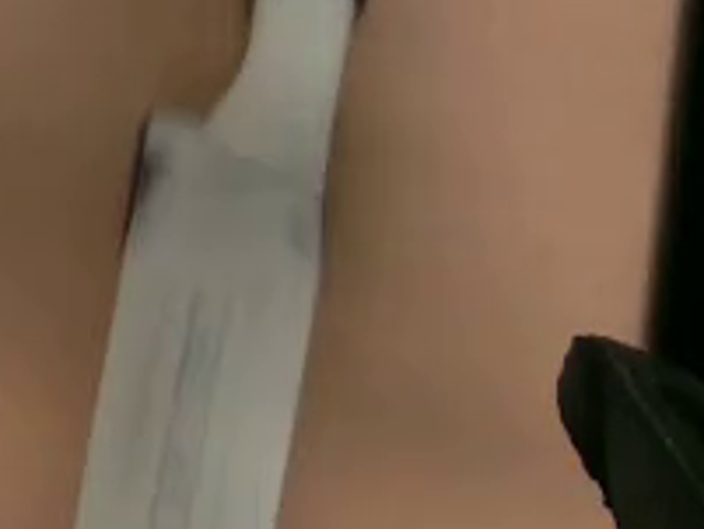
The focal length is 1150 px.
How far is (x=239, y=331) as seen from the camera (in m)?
0.286

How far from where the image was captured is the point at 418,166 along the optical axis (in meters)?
0.327

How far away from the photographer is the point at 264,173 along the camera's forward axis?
0.299m

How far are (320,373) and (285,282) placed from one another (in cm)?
2.6

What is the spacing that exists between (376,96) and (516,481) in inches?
4.34

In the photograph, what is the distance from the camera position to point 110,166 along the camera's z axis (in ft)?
1.013

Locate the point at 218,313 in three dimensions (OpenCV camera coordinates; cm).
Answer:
(-3.3, 1.2, 28.5)

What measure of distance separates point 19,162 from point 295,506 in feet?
0.385

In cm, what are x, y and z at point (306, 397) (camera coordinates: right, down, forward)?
(-1.2, 3.4, 29.9)

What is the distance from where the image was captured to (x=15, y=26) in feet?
1.038

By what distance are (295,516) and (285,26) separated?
127 millimetres

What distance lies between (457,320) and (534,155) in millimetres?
52

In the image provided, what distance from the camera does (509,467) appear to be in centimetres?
30.5

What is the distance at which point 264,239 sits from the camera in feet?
0.969

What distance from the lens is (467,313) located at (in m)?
0.316

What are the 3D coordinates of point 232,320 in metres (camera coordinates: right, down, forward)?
(-0.029, 0.014, 0.286)

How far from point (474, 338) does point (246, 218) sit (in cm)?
6.8

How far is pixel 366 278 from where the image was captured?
31.3 cm
